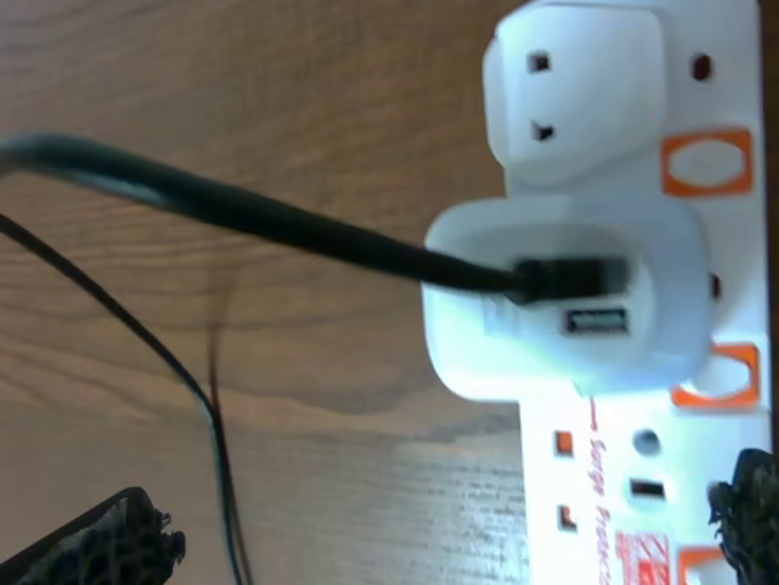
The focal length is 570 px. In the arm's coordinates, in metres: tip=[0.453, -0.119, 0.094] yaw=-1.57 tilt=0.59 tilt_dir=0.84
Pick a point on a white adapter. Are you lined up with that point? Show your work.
White adapter: at (624, 77)
Going straight down, the gripper lands at: (544, 420)
Gap right in the image ≈ 0.021 m
Gap up in the image ≈ 0.092 m
Image right, in the arm's axes = (cos(yaw), sin(yaw)) = (cos(-1.57), sin(-1.57)) = (0.001, -1.000)
Image up, in the arm's axes = (-sin(yaw), cos(yaw)) = (1.000, 0.001)
Move = gap right · image right + gap up · image up = 0.021 · (0.001, -1.000) + 0.092 · (1.000, 0.001) = (0.092, -0.021) m
Goal = tip + move = (0.453, -0.119) + (0.092, -0.021) = (0.545, -0.140) m
Distance to move = √(0.092² + (-0.021)²) = 0.094 m
Lined up (within 0.02 m)? 0.094 ≥ 0.02, so no
